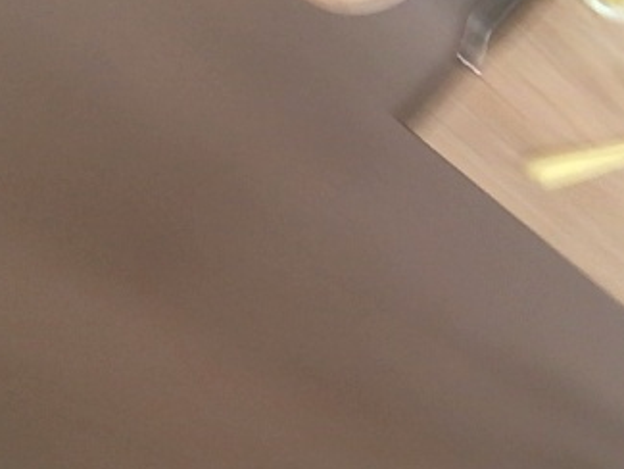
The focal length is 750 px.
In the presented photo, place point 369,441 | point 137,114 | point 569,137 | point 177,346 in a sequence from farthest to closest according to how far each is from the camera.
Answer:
point 369,441
point 177,346
point 569,137
point 137,114

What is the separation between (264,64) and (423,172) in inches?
6.54

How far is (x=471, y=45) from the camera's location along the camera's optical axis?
58.6cm

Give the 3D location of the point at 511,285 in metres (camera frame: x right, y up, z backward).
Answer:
(0.191, -0.049, -0.717)

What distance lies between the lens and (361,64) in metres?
0.58

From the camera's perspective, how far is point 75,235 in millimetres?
601

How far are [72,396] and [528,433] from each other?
0.50 m

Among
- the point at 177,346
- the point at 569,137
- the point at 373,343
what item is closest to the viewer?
the point at 569,137

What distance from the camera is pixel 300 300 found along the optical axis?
678 mm

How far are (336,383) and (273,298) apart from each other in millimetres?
127

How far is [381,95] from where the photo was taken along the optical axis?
0.59m

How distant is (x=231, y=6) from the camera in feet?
1.76

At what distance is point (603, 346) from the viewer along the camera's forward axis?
782 millimetres

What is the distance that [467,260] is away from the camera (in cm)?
69.2

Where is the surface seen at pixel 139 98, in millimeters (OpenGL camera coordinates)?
(-129, 100, -557)

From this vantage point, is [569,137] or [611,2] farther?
[569,137]

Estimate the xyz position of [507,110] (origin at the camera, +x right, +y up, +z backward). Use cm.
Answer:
(15.7, 9.9, -60.7)

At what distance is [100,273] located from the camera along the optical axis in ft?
2.05

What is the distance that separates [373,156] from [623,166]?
223mm

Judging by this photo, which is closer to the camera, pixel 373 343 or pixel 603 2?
pixel 603 2

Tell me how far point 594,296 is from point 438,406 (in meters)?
0.19

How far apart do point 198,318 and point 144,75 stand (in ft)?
0.74

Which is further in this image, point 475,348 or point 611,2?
point 475,348
